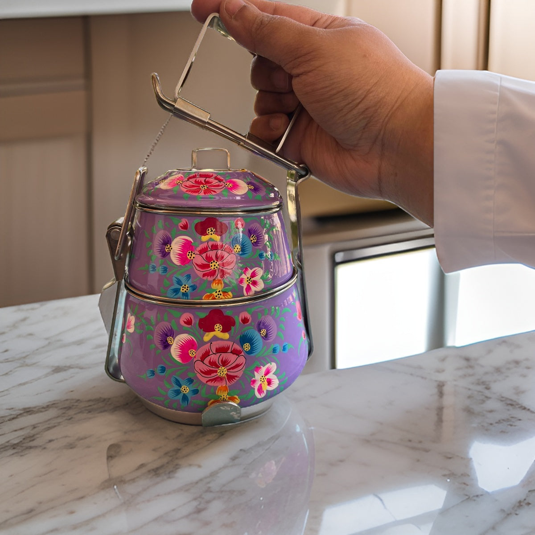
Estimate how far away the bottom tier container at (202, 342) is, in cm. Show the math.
Edges: (120, 351), (309, 351)
Actual span ≈ 15.7 cm
Span in pixels = 309 - 120 = 189 px
Focal length ≈ 590 px
Distance = focal length × actual span / span in pixels = 590 × 15.7 / 189 = 49.0 cm
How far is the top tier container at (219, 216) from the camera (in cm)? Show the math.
Edges: (128, 262), (293, 262)
Actual span ≈ 13.5 cm
Span in pixels = 293 - 128 = 165 px
Distance = focal length × actual span / span in pixels = 590 × 13.5 / 165 = 48.3 cm
